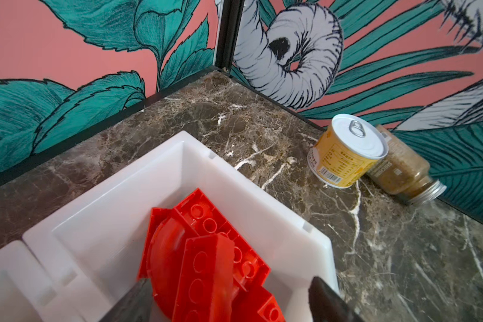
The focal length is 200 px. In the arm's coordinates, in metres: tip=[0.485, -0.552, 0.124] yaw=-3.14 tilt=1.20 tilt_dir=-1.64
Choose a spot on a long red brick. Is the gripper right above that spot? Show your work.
Long red brick: pixel (205, 280)
Going straight down, the gripper lands at: (219, 303)
Offset right in the image: about -0.009 m
Offset up in the image: about 0.011 m
Image right, in the arm's axes = (cos(yaw), sin(yaw)) = (cos(-3.14), sin(-3.14)) = (-1.000, -0.002)
Image up, in the arm's axes = (-sin(yaw), cos(yaw)) = (0.002, -1.000)
Move = offset right * image right + offset up * image up = -0.009 * (-1.000, -0.002) + 0.011 * (0.002, -1.000) = (0.009, -0.011) m
Target = tip + move = (0.485, -0.552) + (0.009, -0.011) = (0.494, -0.563) m
Length of the move = sqrt(0.009^2 + (-0.011)^2) = 0.014 m
Lined up (within 0.02 m)? 0.014 < 0.02, so yes
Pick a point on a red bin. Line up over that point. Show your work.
Red bin: pixel (164, 149)
Going straight down, the gripper lands at: (219, 303)
Offset right in the image: about -0.049 m
Offset up in the image: about 0.092 m
Image right, in the arm's axes = (cos(yaw), sin(yaw)) = (cos(-3.14), sin(-3.14)) = (-1.000, -0.002)
Image up, in the arm's axes = (-sin(yaw), cos(yaw)) = (0.002, -1.000)
Move = offset right * image right + offset up * image up = -0.049 * (-1.000, -0.002) + 0.092 * (0.002, -1.000) = (0.049, -0.092) m
Target = tip + move = (0.485, -0.552) + (0.049, -0.092) = (0.534, -0.644) m
Length of the move = sqrt(0.049^2 + (-0.092)^2) = 0.104 m
Lined up to begin with (within 0.02 m)? 0.104 >= 0.02, so no
